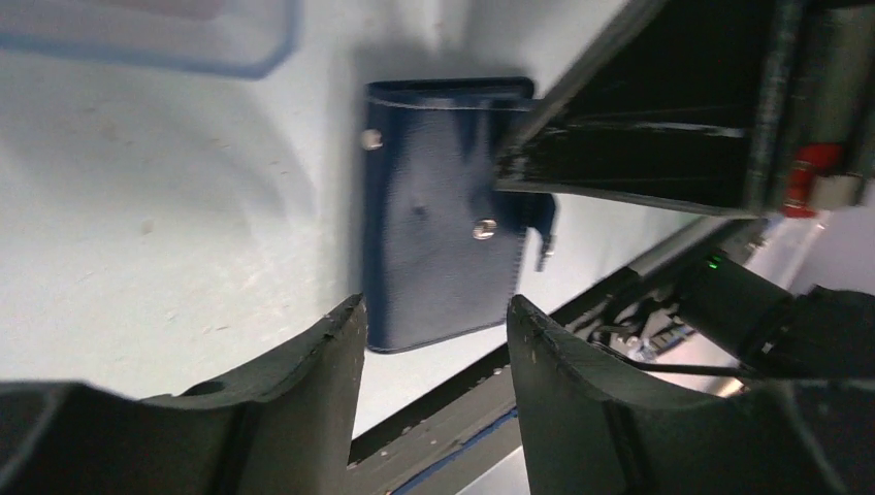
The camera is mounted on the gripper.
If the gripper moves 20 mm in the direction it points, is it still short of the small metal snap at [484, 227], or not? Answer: yes
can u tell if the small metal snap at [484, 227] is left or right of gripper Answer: For the small metal snap at [484, 227], it's right.
